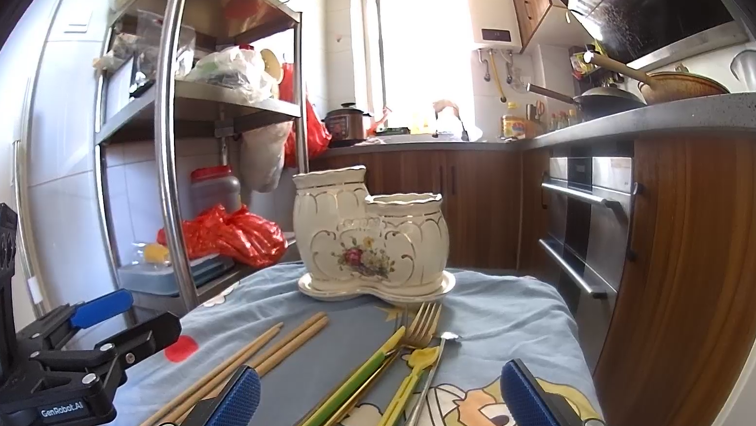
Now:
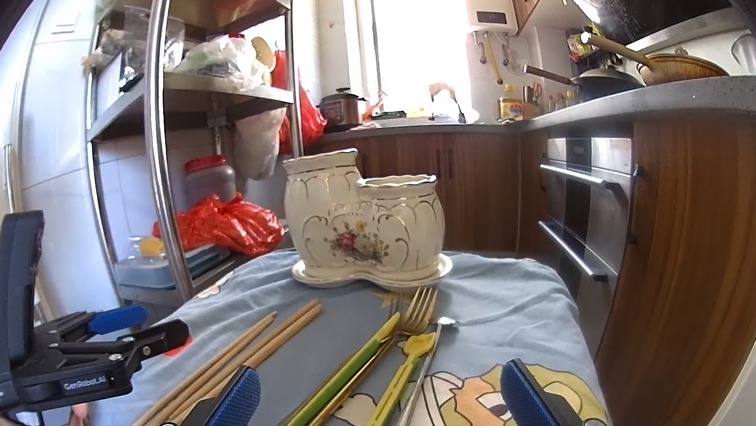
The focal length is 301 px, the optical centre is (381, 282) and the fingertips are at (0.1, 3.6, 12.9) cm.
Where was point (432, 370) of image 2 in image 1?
[436, 382]
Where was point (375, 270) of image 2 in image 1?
[381, 285]
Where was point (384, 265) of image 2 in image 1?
[389, 280]
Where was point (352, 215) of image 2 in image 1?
[360, 231]
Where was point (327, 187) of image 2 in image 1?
[336, 202]
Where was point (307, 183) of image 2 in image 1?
[316, 198]
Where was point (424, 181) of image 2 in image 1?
[430, 200]
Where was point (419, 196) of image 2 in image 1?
[425, 214]
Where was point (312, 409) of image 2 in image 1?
[320, 418]
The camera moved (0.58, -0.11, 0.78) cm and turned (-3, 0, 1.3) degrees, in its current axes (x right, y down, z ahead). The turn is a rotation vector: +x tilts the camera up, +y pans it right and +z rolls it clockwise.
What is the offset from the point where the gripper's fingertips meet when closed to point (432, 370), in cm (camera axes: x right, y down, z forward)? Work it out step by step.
Same point in image 1: (436, 382)
Lens distortion: small
With the camera's turn undone = (436, 382) rotated by (3, 0, -1.3) degrees = (437, 364)
Disparity in y = 364 - 370 = -6 px, too small to triangulate
Estimated depth ~ 20.7 cm
Right of the camera ~ 3.6 cm
Down from the camera ~ 6.3 cm
From the fingertips = (right, down, depth) - fingertips = (3.6, 6.3, 20.7) - (0.1, 3.6, 12.9) = (3.5, 2.7, 7.8) cm
Is that point where the fingertips would close? no
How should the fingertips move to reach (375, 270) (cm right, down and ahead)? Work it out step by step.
Same point in image 1: (381, 285)
Lens distortion: small
With the camera's turn undone = (381, 285) rotated by (3, 0, -1.3) degrees = (381, 269)
Disparity in x = 381 - 375 = 6 px, too small to triangulate
Estimated depth ~ 31.5 cm
Right of the camera = (x - centre x) * depth / focal length = (375 - 381) * 31.5 / 301 = -0.6 cm
Down from the camera = (y - centre y) * depth / focal length = (270 - 282) * 31.5 / 301 = -1.3 cm
From the fingertips = (right, down, depth) - fingertips = (-0.6, -1.3, 31.5) - (0.1, 3.6, 12.9) = (-0.7, -4.9, 18.6) cm
Is that point where the fingertips would close? no
